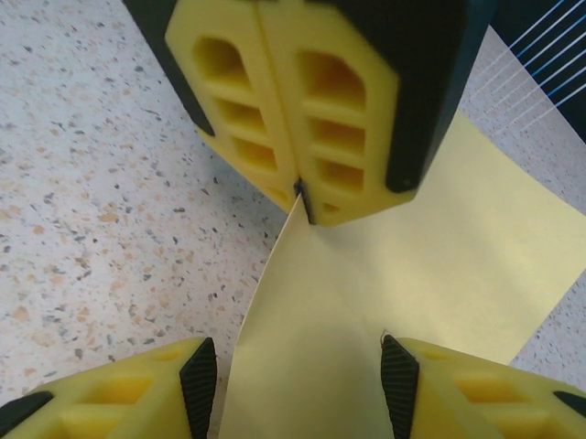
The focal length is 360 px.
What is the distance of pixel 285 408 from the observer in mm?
110

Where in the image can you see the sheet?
(430, 248)

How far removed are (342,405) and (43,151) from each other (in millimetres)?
134

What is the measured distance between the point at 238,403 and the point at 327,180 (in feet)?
0.250

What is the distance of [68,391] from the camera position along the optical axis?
6.4 cm

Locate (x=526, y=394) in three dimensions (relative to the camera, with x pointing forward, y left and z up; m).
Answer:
(0.062, -0.040, -0.030)

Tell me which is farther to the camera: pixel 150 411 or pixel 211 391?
pixel 211 391

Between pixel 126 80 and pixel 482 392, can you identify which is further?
pixel 126 80

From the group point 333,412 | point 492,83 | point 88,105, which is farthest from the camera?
point 492,83

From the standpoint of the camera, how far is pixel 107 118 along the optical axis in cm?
14.0

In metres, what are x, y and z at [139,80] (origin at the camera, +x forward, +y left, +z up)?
(0.157, 0.068, 0.063)

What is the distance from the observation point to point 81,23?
156mm

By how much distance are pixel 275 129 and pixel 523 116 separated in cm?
40.9

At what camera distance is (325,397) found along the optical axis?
0.378ft

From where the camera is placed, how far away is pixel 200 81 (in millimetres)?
64

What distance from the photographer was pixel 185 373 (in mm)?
71

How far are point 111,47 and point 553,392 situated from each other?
192 mm

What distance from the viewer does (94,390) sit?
0.215 feet
